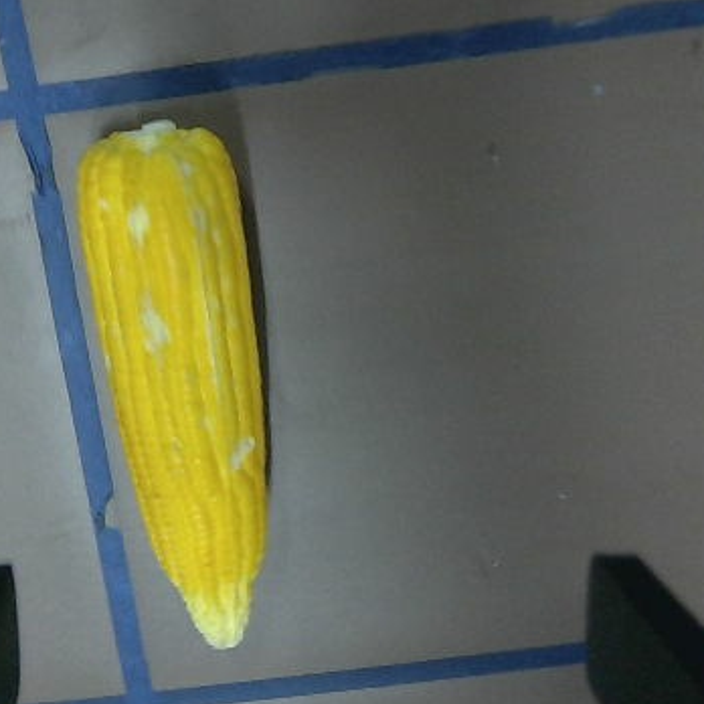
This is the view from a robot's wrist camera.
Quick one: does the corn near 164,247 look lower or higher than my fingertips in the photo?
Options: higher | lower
higher
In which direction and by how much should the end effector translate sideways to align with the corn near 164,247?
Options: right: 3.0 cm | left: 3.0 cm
left: 3.0 cm
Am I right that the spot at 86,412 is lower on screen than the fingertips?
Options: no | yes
no
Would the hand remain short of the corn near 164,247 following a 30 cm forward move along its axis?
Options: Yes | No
No
